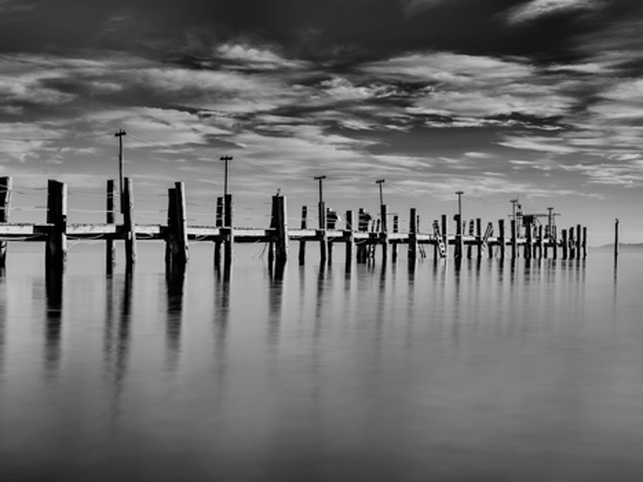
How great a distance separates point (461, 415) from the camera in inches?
281

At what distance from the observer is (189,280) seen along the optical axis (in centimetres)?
2956

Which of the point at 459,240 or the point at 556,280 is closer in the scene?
the point at 556,280

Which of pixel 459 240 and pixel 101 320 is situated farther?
pixel 459 240

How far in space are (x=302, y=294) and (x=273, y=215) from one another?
56.6ft

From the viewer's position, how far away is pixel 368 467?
5455 millimetres

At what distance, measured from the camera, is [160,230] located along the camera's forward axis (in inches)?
1325

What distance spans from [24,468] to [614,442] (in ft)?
14.3

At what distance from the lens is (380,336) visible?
13.3m

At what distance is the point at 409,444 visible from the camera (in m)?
6.03

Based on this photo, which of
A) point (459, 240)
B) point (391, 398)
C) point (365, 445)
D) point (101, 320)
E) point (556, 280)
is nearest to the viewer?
point (365, 445)

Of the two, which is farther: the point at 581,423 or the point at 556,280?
the point at 556,280

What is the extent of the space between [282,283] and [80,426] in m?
22.8

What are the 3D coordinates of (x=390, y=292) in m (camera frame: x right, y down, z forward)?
(2.16, 1.62, 24.73)

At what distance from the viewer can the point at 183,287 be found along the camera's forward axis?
25382mm

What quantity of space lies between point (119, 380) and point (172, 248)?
25257 millimetres

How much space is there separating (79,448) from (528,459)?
3.26 m

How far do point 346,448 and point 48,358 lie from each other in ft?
18.7

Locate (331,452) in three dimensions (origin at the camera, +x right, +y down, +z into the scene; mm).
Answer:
(72, 1555, 5825)

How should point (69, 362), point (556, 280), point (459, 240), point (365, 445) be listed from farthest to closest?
point (459, 240) > point (556, 280) > point (69, 362) > point (365, 445)

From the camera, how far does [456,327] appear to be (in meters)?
15.0

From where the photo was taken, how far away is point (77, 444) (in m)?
5.96

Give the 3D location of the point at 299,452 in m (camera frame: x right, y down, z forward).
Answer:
(-0.16, 1.55, 5.80)
